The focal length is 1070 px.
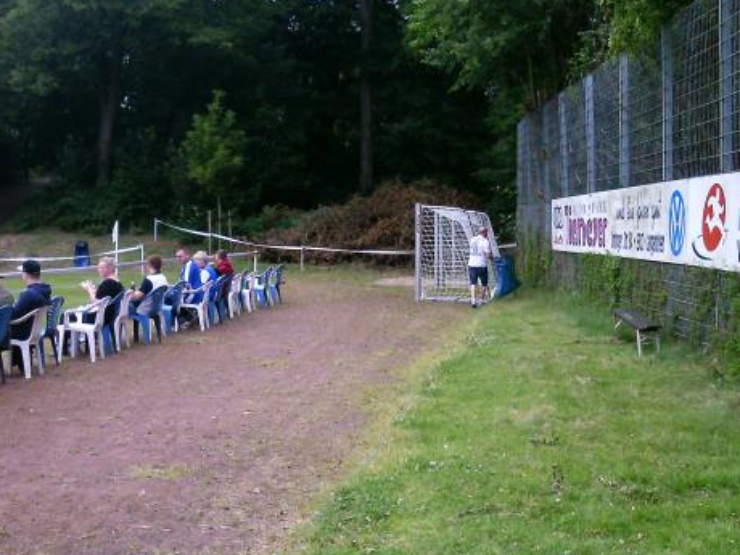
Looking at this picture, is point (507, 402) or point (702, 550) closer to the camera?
point (702, 550)

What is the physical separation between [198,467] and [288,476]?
2.36 feet

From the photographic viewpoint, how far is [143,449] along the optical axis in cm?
817

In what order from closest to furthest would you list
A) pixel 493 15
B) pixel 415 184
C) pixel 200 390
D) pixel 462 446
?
pixel 462 446
pixel 200 390
pixel 493 15
pixel 415 184

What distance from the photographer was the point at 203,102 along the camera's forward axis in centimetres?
4840

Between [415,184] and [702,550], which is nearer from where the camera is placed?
[702,550]

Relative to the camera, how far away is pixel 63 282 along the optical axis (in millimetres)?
27053

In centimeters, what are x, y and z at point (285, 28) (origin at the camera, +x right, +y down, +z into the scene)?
(-390, -1151, 4927)

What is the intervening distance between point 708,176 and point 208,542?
7073mm

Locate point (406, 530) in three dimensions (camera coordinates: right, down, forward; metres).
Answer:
(0.19, 1.34, 5.69)

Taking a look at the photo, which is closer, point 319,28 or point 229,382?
point 229,382

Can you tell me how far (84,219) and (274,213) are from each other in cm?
934

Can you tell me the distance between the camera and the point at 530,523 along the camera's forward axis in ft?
18.5

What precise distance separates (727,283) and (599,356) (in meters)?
1.94

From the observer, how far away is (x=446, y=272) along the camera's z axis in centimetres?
2448

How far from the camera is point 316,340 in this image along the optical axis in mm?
15251

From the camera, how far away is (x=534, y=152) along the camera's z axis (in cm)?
2310

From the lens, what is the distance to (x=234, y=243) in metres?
36.6

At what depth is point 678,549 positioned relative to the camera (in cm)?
513

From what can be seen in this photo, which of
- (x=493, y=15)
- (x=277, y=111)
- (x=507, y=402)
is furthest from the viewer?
(x=277, y=111)

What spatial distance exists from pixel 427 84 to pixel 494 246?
933 inches

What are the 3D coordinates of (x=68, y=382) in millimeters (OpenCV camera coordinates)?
(-3282, 1138, 11715)

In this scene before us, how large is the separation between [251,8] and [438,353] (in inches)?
1354
